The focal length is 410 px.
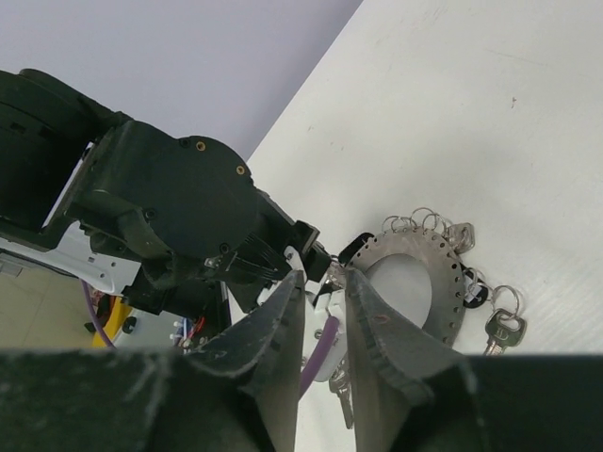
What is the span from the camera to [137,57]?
0.717 meters

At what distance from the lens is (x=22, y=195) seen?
8.15 inches

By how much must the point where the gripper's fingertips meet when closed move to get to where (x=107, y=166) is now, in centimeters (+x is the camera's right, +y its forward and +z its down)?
(-9.6, 4.2, -4.6)

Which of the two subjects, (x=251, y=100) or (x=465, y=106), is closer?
(x=465, y=106)

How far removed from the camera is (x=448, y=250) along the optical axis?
314mm

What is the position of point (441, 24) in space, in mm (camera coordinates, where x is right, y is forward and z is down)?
(167, 473, -241)

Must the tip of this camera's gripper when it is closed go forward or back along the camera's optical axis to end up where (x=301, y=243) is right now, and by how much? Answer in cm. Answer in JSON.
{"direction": "forward", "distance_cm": 12.9}

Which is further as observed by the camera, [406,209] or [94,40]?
[94,40]

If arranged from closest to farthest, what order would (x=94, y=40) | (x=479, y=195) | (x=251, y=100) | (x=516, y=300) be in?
(x=516, y=300) → (x=479, y=195) → (x=94, y=40) → (x=251, y=100)

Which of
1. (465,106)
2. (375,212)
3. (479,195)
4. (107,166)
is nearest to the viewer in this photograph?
(107,166)

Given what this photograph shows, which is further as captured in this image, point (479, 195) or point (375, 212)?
point (375, 212)

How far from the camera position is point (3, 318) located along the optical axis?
2914mm

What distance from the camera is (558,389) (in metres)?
0.030

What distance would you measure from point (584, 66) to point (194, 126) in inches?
26.25

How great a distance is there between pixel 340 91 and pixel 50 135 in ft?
1.546

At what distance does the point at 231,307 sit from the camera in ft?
1.926

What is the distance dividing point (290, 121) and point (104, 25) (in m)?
0.336

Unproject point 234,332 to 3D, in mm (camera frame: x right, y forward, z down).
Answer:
(-14, 88, 23)

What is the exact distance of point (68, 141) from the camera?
0.219 m

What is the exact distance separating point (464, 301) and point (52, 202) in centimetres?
26.2

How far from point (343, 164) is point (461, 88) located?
169mm

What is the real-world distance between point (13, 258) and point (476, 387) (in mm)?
993

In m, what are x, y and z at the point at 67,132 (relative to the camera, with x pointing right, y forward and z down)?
(-0.121, 0.218, -0.049)

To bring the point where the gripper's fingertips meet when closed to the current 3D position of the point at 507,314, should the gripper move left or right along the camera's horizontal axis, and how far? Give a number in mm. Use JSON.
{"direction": "right", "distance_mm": 125}

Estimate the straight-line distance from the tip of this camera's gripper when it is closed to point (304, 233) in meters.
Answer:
0.130

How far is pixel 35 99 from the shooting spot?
212mm

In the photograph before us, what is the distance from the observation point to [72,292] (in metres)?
3.520
